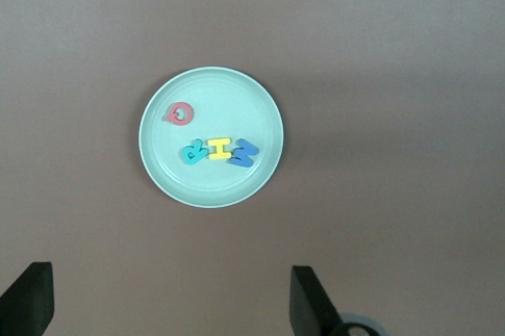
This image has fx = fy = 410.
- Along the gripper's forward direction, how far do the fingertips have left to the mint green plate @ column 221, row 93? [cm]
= 40.9
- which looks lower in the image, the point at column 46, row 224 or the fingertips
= the fingertips
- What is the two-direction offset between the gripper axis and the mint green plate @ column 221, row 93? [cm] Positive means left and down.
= -4.2, -8.3
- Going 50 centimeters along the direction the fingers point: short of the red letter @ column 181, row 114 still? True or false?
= false
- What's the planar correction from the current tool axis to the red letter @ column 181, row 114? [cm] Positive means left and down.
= 1.3, -5.3
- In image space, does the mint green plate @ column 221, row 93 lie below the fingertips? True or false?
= false
